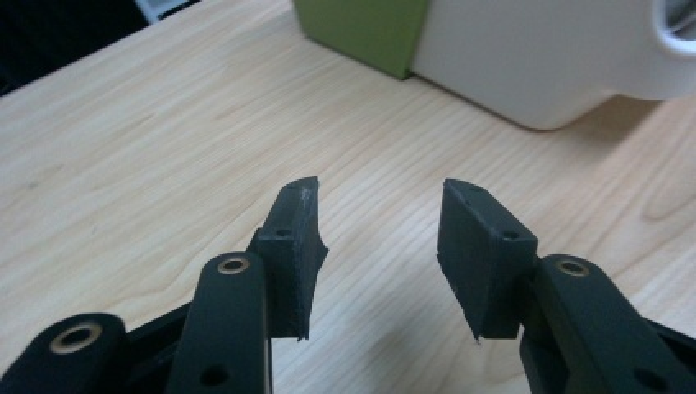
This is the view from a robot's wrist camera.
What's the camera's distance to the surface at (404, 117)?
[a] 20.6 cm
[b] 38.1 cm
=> a
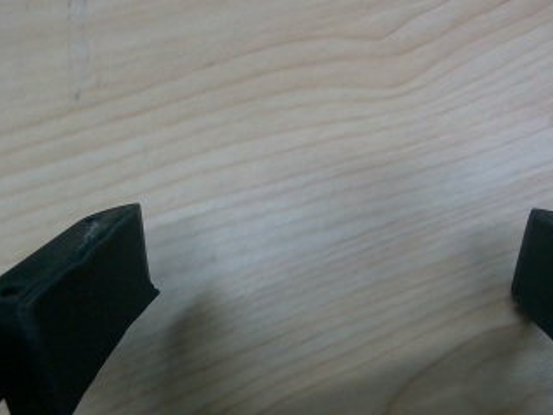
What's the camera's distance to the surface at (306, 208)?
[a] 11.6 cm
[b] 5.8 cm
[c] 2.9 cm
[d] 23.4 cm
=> a
